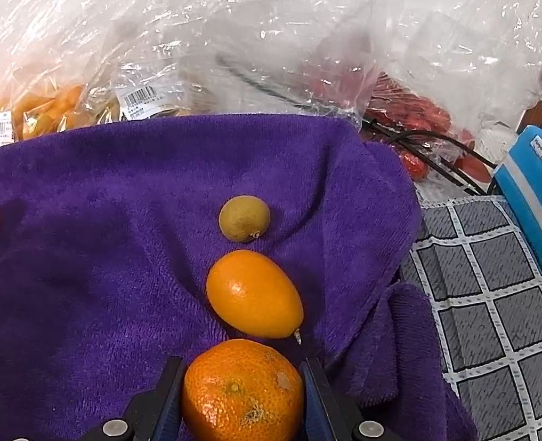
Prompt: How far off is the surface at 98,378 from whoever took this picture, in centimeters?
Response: 11.6 cm

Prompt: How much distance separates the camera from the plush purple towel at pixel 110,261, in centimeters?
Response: 15.6 cm

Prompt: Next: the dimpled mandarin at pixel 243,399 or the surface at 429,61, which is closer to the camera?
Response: the dimpled mandarin at pixel 243,399

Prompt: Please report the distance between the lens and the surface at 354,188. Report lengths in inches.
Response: 6.7 in

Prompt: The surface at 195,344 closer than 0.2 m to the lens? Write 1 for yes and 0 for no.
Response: 1

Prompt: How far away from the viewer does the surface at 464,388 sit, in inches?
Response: 4.8 in

